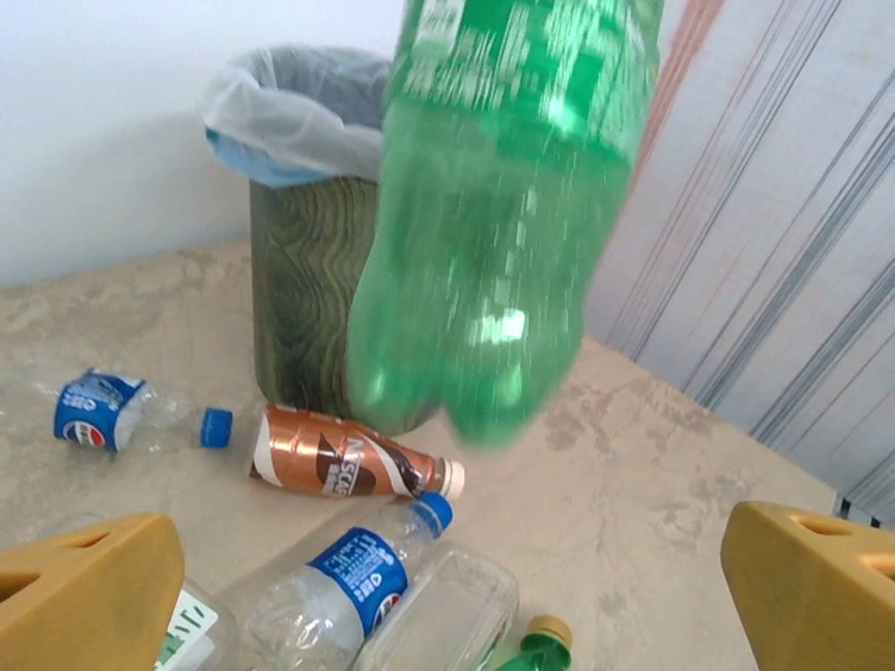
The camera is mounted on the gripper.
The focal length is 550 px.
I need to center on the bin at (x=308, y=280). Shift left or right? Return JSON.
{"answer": "left"}

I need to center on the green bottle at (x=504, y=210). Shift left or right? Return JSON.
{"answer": "right"}

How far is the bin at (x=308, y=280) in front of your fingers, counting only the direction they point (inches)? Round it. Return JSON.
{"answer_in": 11}

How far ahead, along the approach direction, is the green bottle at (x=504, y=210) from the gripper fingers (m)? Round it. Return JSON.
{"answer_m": 0.04}

